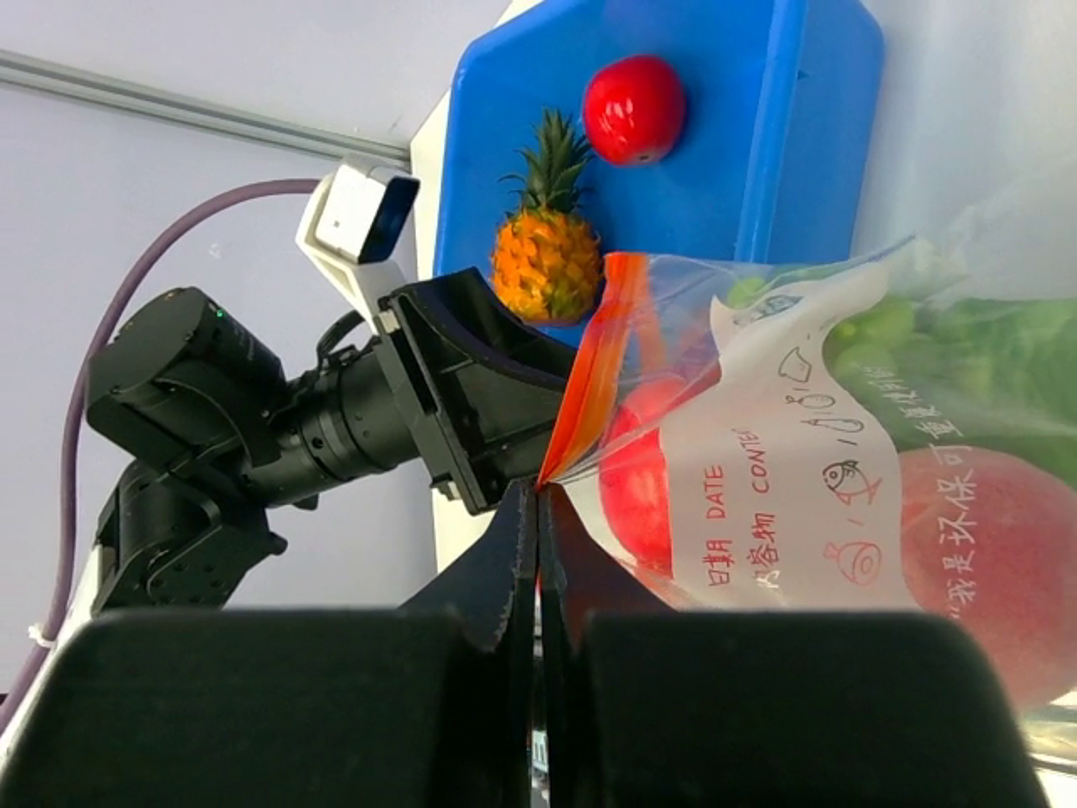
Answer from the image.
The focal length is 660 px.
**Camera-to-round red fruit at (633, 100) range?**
49.0cm.

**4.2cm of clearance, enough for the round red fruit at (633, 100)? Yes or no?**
No.

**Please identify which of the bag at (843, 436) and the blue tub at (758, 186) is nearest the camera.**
The bag.

